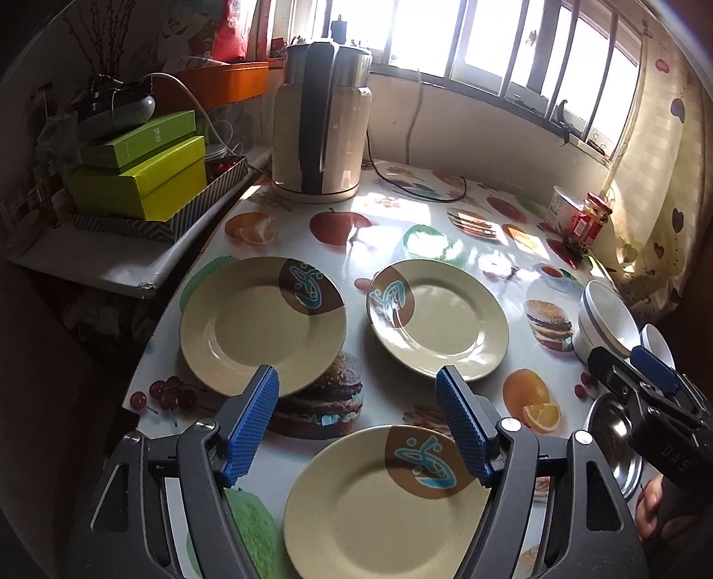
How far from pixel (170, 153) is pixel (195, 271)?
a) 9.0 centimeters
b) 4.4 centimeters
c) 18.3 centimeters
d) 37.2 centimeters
c
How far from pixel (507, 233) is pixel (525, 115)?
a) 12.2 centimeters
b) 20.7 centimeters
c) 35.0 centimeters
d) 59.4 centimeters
c
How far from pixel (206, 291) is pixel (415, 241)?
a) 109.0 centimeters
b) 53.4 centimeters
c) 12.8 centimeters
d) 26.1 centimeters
d
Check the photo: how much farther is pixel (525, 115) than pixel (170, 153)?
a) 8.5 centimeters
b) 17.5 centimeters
b
